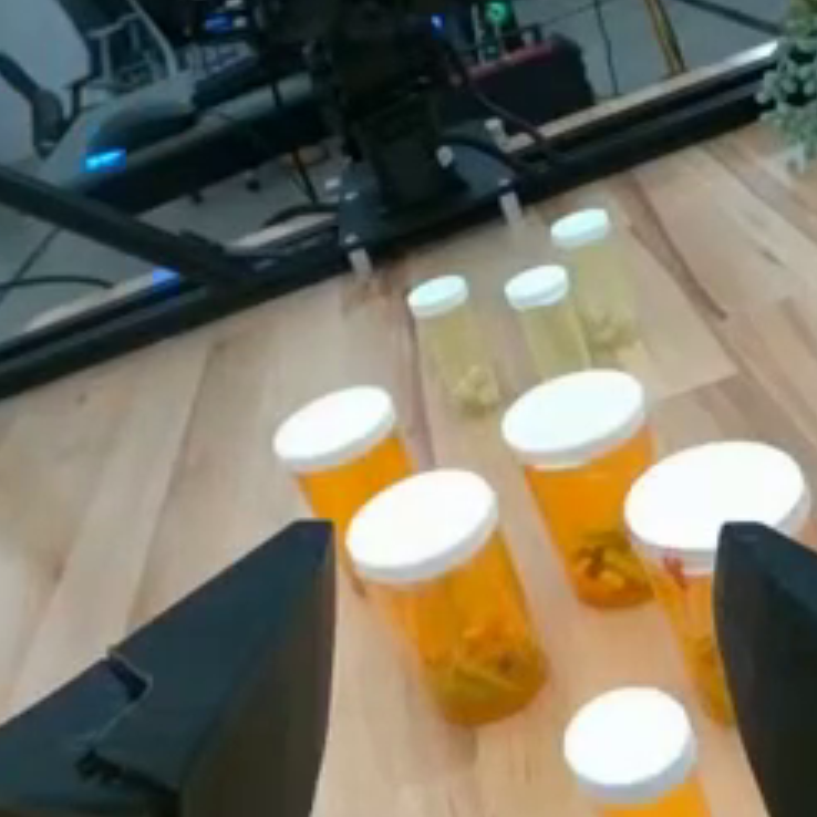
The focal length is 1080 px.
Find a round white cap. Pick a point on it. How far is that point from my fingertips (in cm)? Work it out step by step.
Where the fingertips would meet: pixel (547, 563), depth ≈ 10.9 cm
Round white cap: pixel (337, 426), depth ≈ 38.4 cm
Ahead = object depth − fingertip depth = 38.4 − 10.9 = 27.5 cm
Right of the fingertips ≈ -4.8 cm
Down from the fingertips ≈ -0.2 cm
Straight-line distance = √(ahead² + right² + down²) = √(27.5² + (-4.8)² + (-0.2)²) = 27.9 cm
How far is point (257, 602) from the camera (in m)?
0.084
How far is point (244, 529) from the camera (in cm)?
47.6
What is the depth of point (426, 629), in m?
0.308
